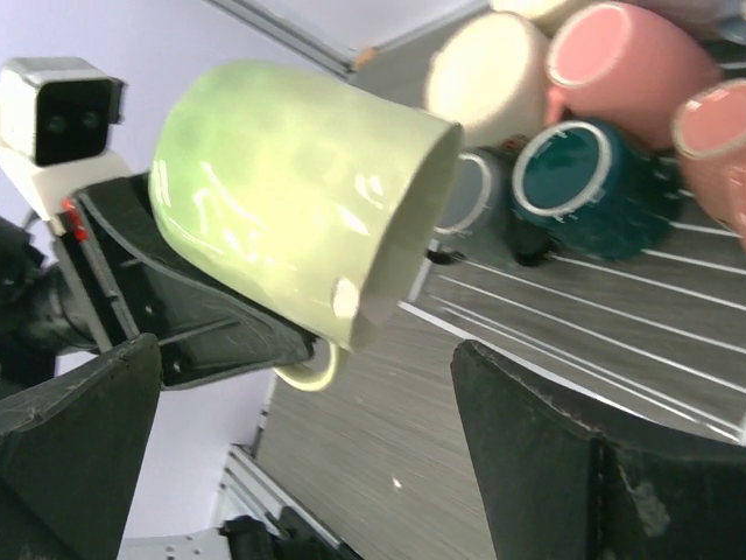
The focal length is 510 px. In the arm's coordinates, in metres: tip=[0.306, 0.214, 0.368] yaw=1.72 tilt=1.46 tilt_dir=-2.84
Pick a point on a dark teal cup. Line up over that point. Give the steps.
Dark teal cup: at (595, 187)
Where the gripper would land: (737, 464)
Gap right in the image: about 0.018 m (measured parallel to the ground, though from here the point appears left of the landing spot)
Gap up in the image: about 0.158 m
Image right, in the arm's axes = (cos(yaw), sin(yaw)) = (cos(1.72), sin(1.72)) = (-0.149, 0.989)
Image up, in the arm's axes = (-sin(yaw), cos(yaw)) = (-0.989, -0.149)
Move = gap right * image right + gap up * image up = 0.018 * (-0.149, 0.989) + 0.158 * (-0.989, -0.149) = (-0.159, -0.006) m
Goal = tip + move = (0.306, 0.214) + (-0.159, -0.006) = (0.147, 0.208) m
Length of the move = sqrt((-0.159)^2 + (-0.006)^2) = 0.159 m
Already lined up (within 0.02 m)? 0.159 >= 0.02, so no
